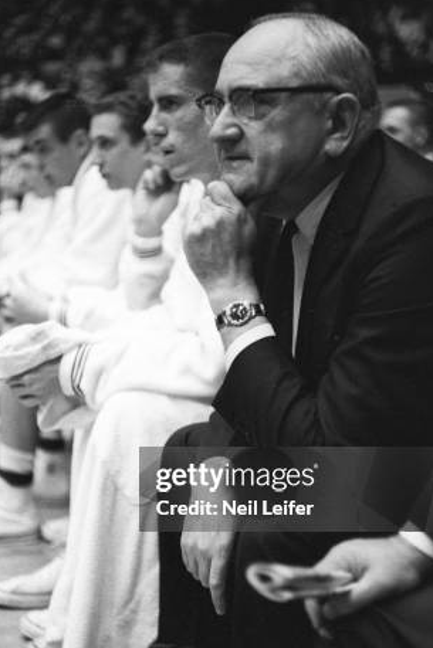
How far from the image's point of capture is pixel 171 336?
374 centimetres

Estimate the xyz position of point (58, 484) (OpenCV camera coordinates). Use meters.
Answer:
(-0.43, 0.44, 6.17)

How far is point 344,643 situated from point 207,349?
1024 millimetres

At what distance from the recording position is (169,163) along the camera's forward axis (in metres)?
4.28

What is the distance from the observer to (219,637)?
11.2 ft

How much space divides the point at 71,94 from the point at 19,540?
1.18 m

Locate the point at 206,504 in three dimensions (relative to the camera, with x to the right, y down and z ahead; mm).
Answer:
(-13, 241, 3029)

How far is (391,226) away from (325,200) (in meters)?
0.29

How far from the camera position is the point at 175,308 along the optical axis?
13.0ft

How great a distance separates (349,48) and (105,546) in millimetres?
945

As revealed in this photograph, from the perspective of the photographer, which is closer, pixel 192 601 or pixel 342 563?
pixel 342 563

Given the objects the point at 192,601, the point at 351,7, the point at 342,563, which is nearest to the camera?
the point at 342,563

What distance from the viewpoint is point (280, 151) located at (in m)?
2.97

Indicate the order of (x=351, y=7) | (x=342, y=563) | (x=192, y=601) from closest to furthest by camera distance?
(x=342, y=563) → (x=192, y=601) → (x=351, y=7)

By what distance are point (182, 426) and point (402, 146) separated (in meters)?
0.69

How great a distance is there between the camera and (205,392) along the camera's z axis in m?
3.57

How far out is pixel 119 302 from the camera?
4.70 m

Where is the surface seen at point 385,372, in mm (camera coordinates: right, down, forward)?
(201, 57, 2698)

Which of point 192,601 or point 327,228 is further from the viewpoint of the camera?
point 192,601

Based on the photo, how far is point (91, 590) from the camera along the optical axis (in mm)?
3408

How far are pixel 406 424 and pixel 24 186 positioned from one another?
8.96ft

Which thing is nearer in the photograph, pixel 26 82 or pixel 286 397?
pixel 286 397

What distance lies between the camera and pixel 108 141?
5104mm
